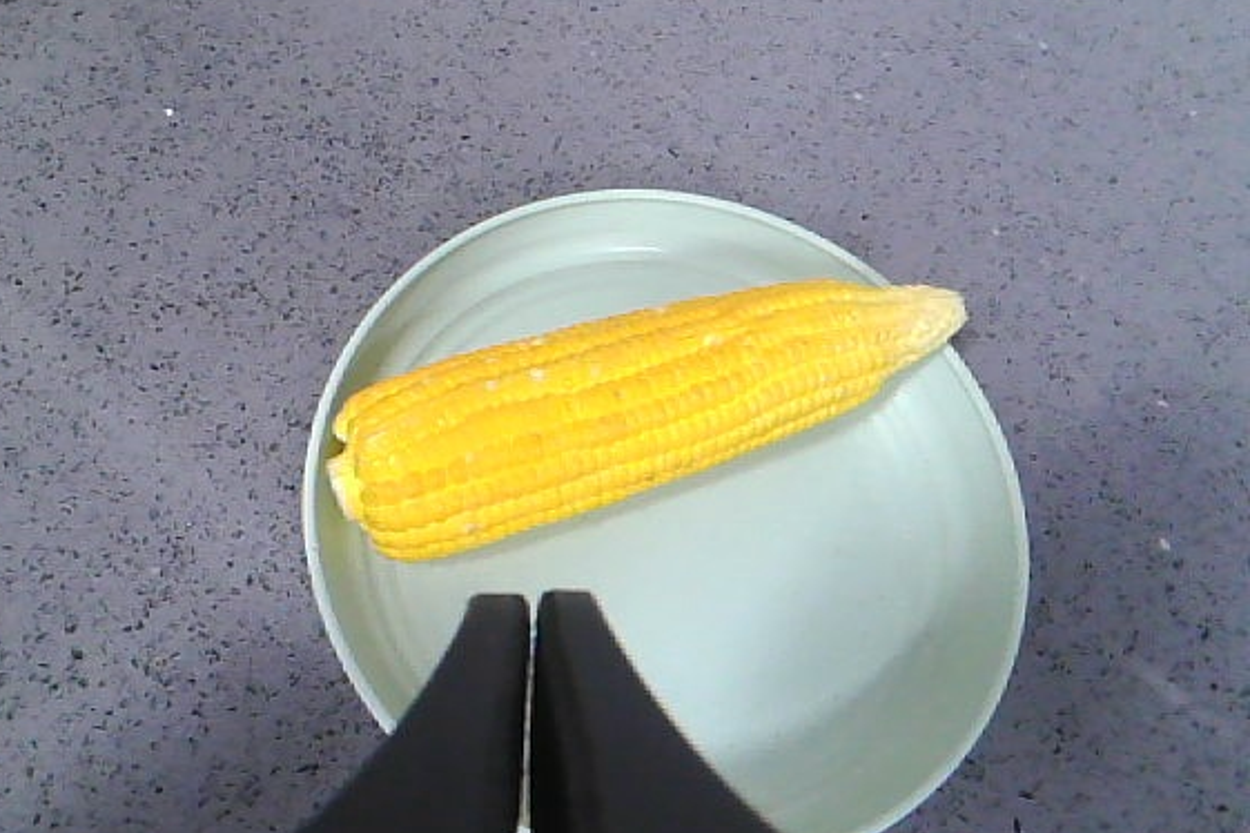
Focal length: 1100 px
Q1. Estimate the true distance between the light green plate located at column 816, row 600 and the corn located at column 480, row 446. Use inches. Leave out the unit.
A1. 4.1

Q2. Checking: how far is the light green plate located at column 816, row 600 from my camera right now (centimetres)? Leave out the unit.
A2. 30.2

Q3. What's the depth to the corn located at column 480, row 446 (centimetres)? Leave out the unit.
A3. 27.1

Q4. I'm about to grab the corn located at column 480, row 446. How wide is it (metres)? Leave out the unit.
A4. 0.045

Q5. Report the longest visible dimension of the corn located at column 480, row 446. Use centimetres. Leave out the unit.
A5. 17.9

